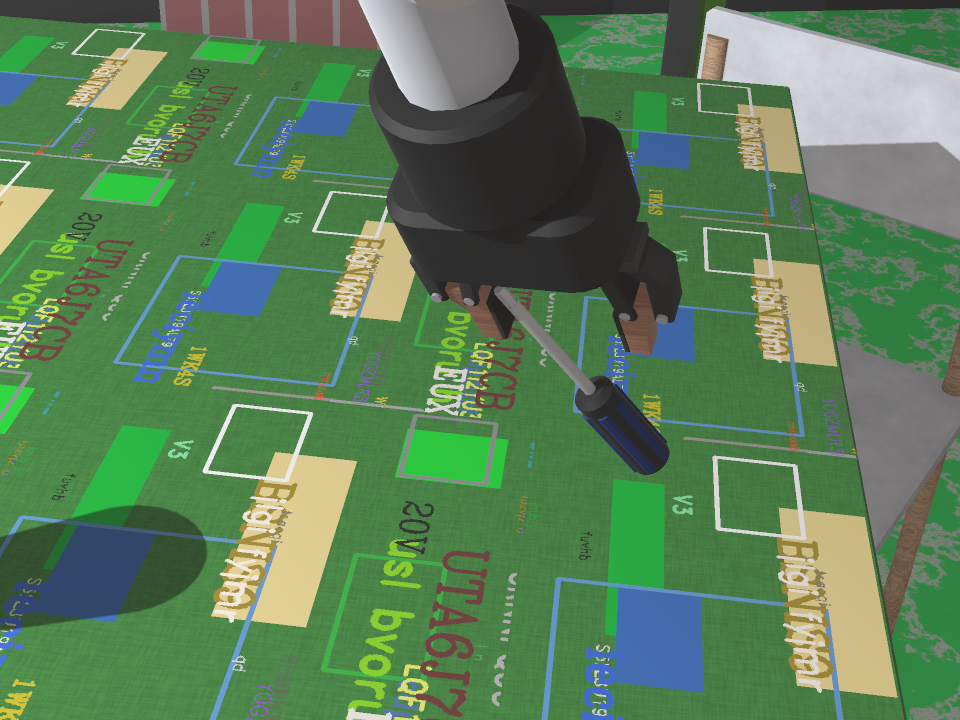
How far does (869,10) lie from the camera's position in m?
4.270

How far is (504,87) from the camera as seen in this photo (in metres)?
0.447

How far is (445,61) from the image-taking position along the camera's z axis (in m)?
0.431

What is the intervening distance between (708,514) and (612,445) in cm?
21.9

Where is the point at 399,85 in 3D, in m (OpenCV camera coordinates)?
(-0.026, -0.090, 0.456)

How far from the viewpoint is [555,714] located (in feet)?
2.302

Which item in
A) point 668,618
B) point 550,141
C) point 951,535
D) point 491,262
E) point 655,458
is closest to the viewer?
point 550,141

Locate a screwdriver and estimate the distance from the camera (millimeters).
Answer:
(601, 402), 616 millimeters

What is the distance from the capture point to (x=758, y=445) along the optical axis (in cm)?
90.0

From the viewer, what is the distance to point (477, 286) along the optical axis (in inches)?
22.22

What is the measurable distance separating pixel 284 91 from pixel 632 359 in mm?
534

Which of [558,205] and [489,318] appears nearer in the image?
[558,205]

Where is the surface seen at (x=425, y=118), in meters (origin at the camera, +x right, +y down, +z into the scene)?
(-0.018, -0.078, 0.449)

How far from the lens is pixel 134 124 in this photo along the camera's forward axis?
1.259 metres

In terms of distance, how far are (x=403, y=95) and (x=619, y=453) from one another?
9.66 inches

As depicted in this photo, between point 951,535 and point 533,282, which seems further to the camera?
point 951,535

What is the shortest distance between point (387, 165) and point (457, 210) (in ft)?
2.473

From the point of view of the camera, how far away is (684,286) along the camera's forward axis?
1.065 metres
